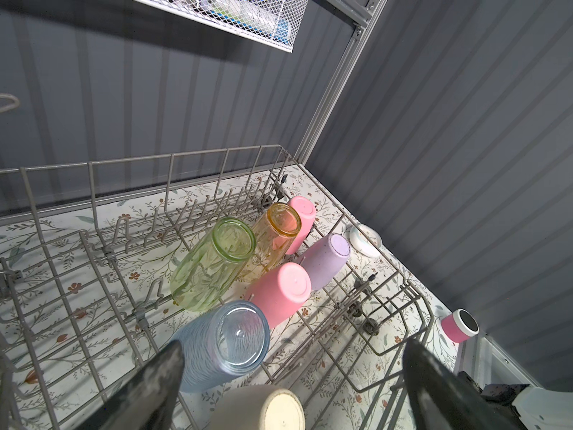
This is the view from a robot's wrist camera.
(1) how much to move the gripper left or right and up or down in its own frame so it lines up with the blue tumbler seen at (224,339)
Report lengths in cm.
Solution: To center the blue tumbler seen at (224,339) on the tool axis, the gripper moves 6.3 cm left and 11.5 cm down.
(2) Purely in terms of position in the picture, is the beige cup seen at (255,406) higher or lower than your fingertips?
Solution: In the picture, the beige cup seen at (255,406) appears lower than the fingertips.
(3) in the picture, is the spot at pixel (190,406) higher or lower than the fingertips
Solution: In the picture, the spot at pixel (190,406) appears lower than the fingertips.
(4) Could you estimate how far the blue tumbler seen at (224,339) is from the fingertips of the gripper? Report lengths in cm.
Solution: The fingertips are 16.2 cm from the blue tumbler seen at (224,339).
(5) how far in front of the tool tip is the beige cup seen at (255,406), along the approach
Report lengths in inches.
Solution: Approx. 2.9 in.
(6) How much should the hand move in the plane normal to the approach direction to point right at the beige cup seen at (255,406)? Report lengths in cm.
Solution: To center the beige cup seen at (255,406) on the tool axis, the gripper moves 3.5 cm left and 17.9 cm down.
